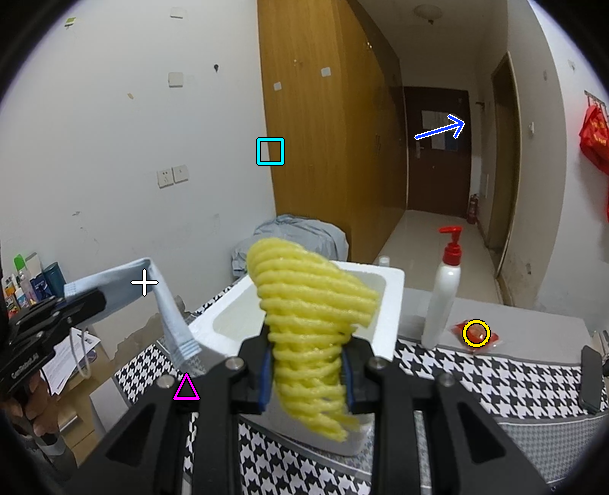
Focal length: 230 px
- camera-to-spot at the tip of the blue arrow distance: 2.42 metres
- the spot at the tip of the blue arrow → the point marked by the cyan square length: 3.00 metres
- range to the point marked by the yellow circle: 0.30 metres
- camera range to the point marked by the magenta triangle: 0.07 metres
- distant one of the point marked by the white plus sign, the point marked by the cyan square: the point marked by the cyan square
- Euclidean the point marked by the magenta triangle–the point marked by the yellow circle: 0.41 metres
